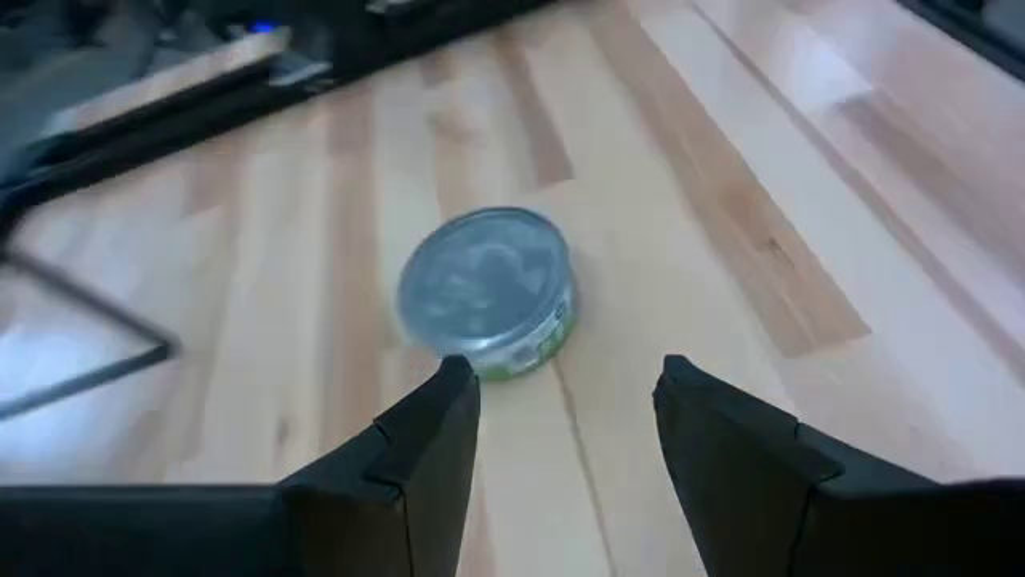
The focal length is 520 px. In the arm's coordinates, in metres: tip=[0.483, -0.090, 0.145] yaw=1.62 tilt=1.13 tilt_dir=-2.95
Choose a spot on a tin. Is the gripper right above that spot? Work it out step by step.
Tin: at (487, 295)
Where the gripper would land: (634, 559)
Gap right in the picture ≈ -0.046 m
Gap up in the picture ≈ 0.102 m
Picture right, in the arm's axes = (cos(yaw), sin(yaw)) = (cos(1.62), sin(1.62)) = (-0.049, 0.999)
Picture up, in the arm's axes = (-sin(yaw), cos(yaw)) = (-0.999, -0.049)
Move = gap right × picture right + gap up × picture up = -0.046 × (-0.049, 0.999) + 0.102 × (-0.999, -0.049) = (-0.100, -0.051) m
New position = tip + move = (0.483, -0.090) + (-0.100, -0.051) = (0.383, -0.141) m
Length of the move = √((-0.100)² + (-0.051)²) = 0.112 m
Lined up (within 0.02 m)? 0.112 ≥ 0.02, so no
